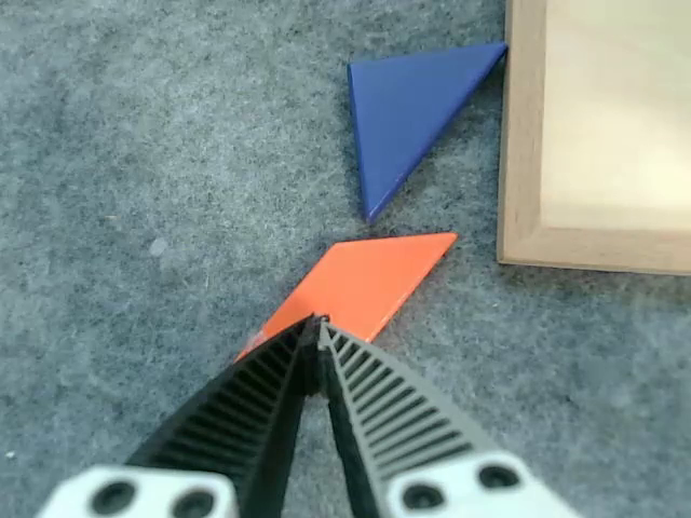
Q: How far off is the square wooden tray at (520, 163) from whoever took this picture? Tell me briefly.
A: Roughly 133 millimetres.
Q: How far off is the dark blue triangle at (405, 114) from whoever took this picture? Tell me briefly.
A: Roughly 139 millimetres.
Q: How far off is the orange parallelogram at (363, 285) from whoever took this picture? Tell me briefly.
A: Roughly 131 millimetres.
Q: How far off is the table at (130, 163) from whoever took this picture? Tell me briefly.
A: Roughly 154 millimetres.
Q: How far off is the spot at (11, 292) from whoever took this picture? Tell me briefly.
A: Roughly 151 millimetres.
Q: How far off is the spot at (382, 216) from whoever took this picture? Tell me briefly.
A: Roughly 143 millimetres.
